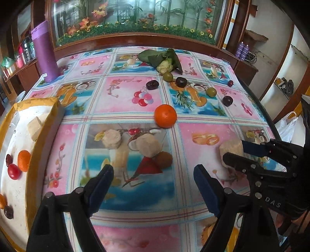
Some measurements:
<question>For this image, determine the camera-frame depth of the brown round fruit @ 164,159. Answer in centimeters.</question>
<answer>15.6 cm</answer>
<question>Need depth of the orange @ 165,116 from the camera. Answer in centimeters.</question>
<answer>16.5 cm</answer>
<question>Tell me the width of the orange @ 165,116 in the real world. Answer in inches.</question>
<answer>1.3 in</answer>
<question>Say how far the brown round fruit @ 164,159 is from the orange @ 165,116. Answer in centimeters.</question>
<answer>6.0 cm</answer>
